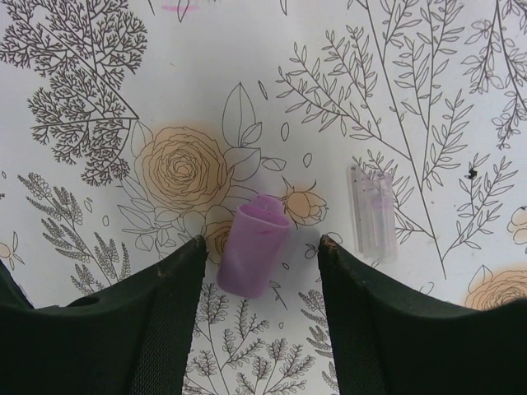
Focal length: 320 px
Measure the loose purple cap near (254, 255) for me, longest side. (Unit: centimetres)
Around 4.6 cm

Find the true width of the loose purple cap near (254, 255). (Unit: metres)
Around 0.022 m

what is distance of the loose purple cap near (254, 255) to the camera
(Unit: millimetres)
Around 136 mm

